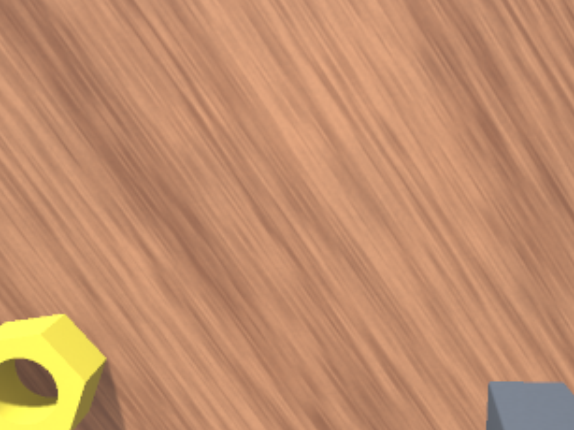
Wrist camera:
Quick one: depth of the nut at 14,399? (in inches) 5.6
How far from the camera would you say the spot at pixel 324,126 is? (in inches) 5.0
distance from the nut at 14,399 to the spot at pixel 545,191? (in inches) 4.0
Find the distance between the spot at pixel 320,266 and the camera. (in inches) 5.3
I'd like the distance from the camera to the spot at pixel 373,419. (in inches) 5.5
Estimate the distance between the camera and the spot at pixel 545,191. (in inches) 5.0
